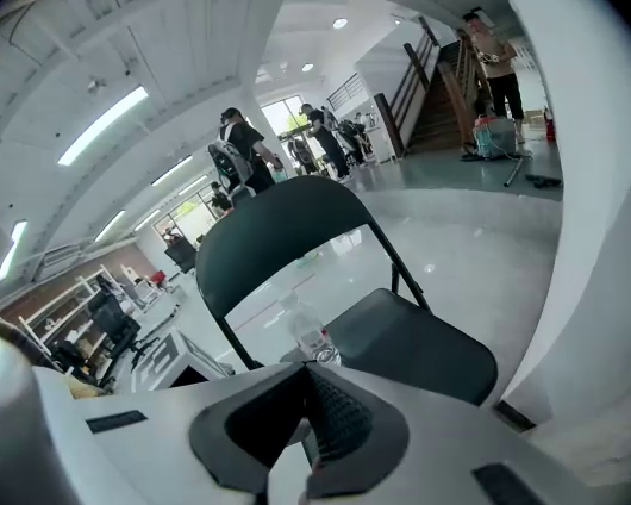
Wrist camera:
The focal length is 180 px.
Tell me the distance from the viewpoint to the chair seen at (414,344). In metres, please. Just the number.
0.33
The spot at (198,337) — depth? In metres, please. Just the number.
1.66
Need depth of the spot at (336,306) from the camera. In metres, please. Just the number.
1.20
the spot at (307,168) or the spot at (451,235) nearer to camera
spot at (451,235)
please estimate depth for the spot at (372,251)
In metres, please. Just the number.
1.56
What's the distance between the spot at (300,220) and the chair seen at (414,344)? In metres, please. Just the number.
0.38
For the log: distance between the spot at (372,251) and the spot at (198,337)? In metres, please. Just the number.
2.07
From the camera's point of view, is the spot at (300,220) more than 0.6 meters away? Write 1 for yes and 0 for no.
0
